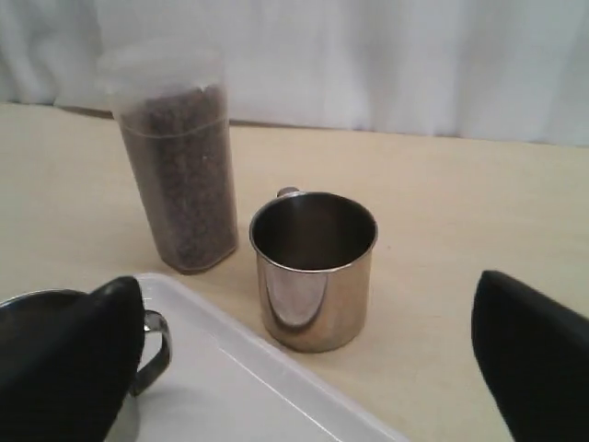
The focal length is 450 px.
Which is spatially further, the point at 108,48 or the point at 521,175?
the point at 108,48

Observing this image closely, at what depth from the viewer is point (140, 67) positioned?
0.304m

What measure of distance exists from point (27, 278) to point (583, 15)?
0.580 m

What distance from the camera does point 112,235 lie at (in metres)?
0.418

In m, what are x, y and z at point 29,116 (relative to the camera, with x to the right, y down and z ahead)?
(-0.376, -0.124, 0.652)

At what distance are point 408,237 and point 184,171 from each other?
20.8 cm

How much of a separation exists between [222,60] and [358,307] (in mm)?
383

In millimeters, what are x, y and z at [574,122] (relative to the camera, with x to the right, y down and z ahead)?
(327, -94, 534)

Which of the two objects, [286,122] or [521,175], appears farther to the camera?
[286,122]

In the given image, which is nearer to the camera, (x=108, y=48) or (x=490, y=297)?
(x=490, y=297)

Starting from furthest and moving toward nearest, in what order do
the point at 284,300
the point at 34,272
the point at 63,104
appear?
the point at 63,104 → the point at 34,272 → the point at 284,300

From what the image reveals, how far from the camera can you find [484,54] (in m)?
0.511

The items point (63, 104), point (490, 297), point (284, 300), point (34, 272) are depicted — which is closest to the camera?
point (490, 297)

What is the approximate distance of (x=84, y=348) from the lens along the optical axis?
90mm

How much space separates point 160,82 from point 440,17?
1.135 ft

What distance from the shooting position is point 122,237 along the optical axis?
1.368ft

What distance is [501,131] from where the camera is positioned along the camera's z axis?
0.558 m

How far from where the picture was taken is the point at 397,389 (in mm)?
283

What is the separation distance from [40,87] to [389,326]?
624 millimetres

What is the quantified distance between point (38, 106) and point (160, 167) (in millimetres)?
488

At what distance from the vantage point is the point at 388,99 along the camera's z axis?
22.21 inches

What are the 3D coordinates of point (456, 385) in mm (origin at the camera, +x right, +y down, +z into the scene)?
(101, 113, 285)

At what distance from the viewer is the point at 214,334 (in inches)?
12.45
